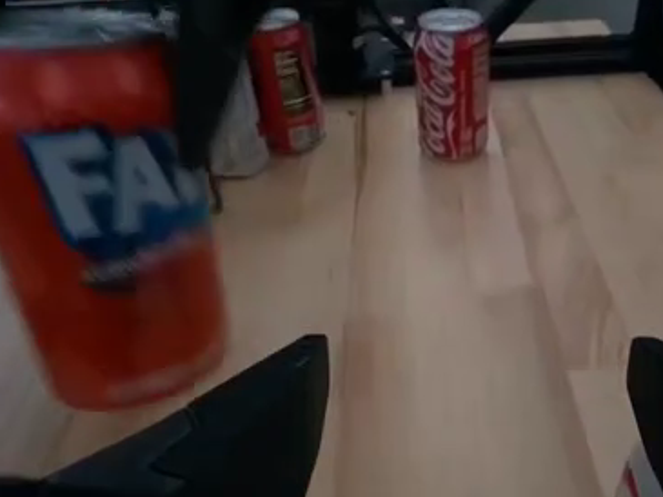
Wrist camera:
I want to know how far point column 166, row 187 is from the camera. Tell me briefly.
Point column 166, row 187 has a depth from the camera of 18.4 centimeters.
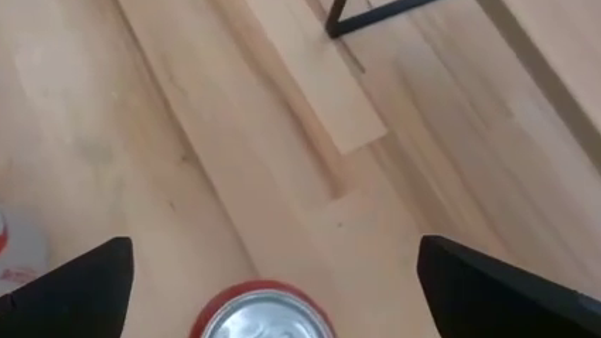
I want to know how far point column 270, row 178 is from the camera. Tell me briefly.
Point column 270, row 178 has a depth from the camera of 32.4 centimeters.
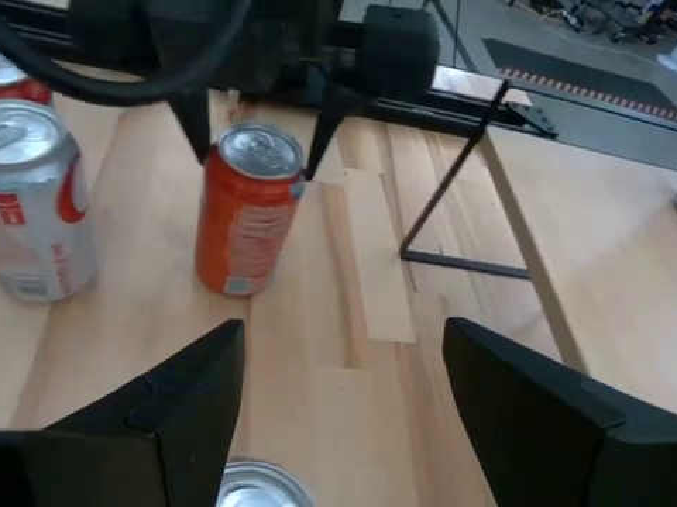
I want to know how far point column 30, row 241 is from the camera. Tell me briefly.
Point column 30, row 241 has a depth from the camera of 24.7 centimeters.
